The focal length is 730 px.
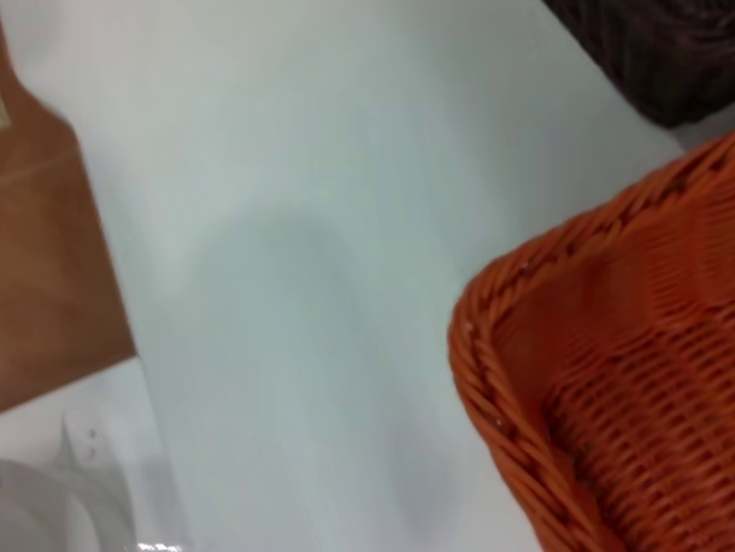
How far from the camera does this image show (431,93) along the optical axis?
1.264 feet

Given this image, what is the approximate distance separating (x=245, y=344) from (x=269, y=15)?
193 millimetres

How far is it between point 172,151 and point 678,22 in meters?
0.26

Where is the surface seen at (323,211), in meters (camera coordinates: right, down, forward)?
(-0.023, -0.033, 0.378)

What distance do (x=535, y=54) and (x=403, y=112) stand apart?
7.4 cm

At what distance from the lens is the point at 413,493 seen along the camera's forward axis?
0.33 m

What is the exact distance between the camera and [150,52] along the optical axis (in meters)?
0.43

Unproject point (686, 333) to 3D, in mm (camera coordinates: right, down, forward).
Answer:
(133, 24, 304)

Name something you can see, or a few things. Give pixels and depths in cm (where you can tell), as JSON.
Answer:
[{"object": "brown floor", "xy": [33, 257]}, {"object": "brown basket", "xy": [677, 46], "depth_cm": 28.7}]

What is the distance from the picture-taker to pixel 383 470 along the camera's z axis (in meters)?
0.34

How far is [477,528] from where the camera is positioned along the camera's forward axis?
322 millimetres

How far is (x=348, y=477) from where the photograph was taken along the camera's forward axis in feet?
1.11

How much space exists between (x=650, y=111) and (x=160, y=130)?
10.17 inches

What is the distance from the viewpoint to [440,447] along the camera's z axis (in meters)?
0.33

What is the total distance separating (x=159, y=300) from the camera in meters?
0.38
